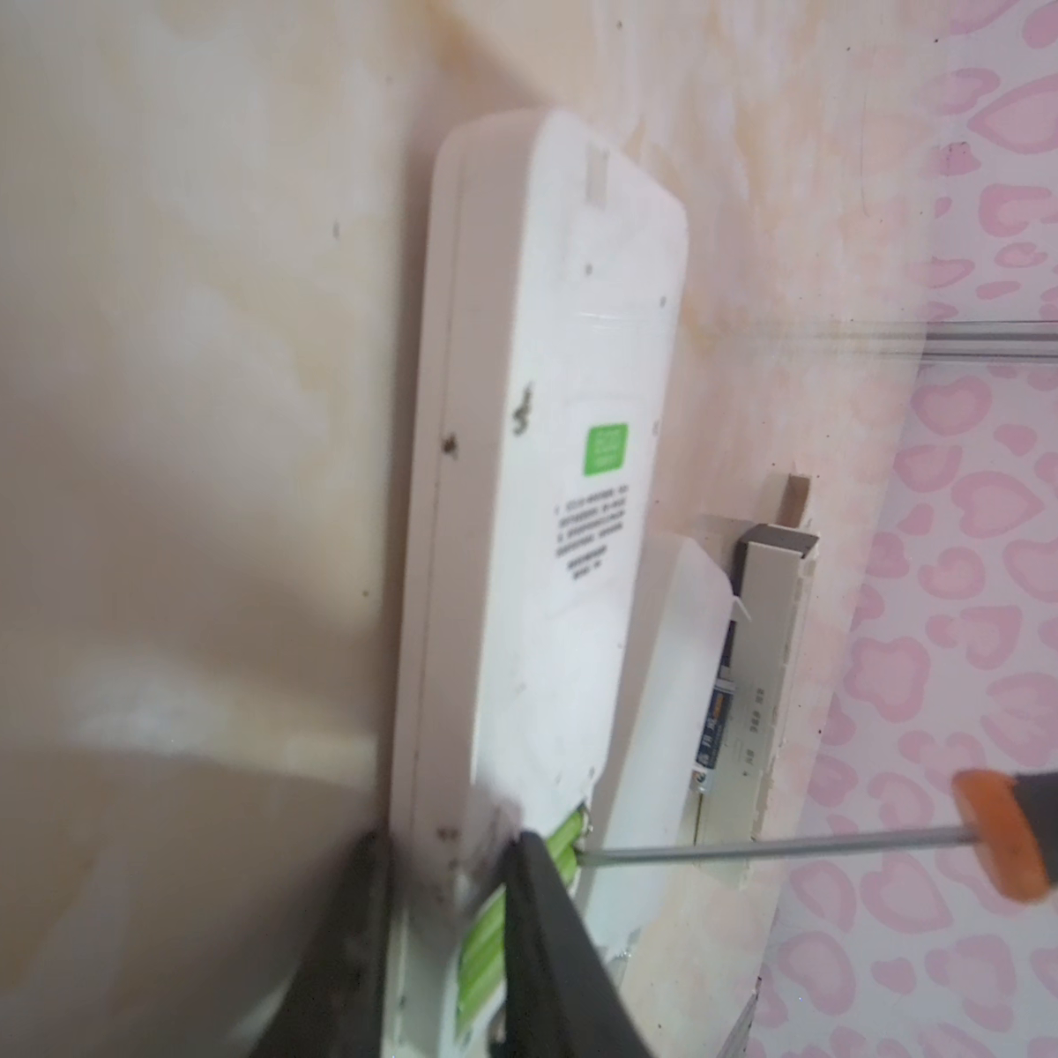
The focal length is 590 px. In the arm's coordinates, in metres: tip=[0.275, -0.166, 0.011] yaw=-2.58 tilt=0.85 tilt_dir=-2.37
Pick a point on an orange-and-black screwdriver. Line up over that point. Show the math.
Orange-and-black screwdriver: at (994, 843)
Going straight down, the gripper lands at: (439, 870)
Error right in the picture ≈ 0.064 m
Error up in the picture ≈ 0.000 m
Picture right, in the arm's axes = (cos(yaw), sin(yaw)) = (cos(-2.58), sin(-2.58)) = (-0.846, -0.533)
Picture up, in the arm's axes = (-sin(yaw), cos(yaw)) = (0.533, -0.846)
Move = error right × picture right + error up × picture up = 0.064 × (-0.846, -0.533) + 0.000 × (0.533, -0.846) = (-0.054, -0.034) m
Target = tip + move = (0.275, -0.166) + (-0.054, -0.034) = (0.221, -0.200) m
Distance to move = √((-0.054)² + (-0.034)²) = 0.064 m
Already lined up (within 0.02 m)? 0.064 ≥ 0.02, so no
